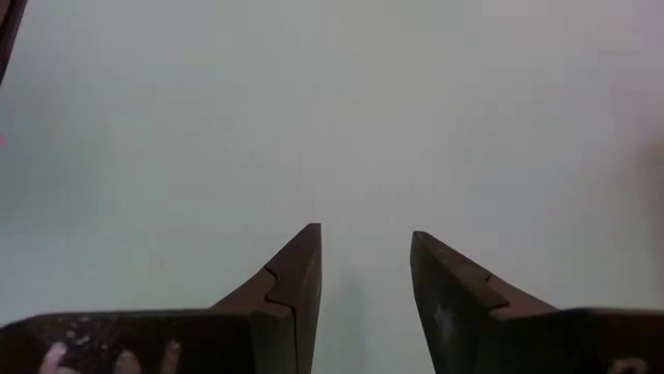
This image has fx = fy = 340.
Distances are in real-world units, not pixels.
[request] Tell me the distance between the point at (321, 124) and the point at (477, 210).
[reply] Somewhere around 3.4 inches.
[request] Between the point at (587, 59) and the point at (548, 268), what's the distance?
[reply] The distance is about 5.7 inches.
[request] What is the distance between the camera and the point at (198, 27)?
[reply] Roughly 7.6 inches from the viewpoint.
[request] closest to cam between the point at (332, 286) and the point at (113, 109)?
[reply] The point at (332, 286) is closer to the camera.
[request] please estimate depth for the point at (587, 59)
[reply] 8.3 inches.
[request] If I'm looking through this camera, how far away is the point at (321, 124)?
[reply] Close to 6.8 inches.
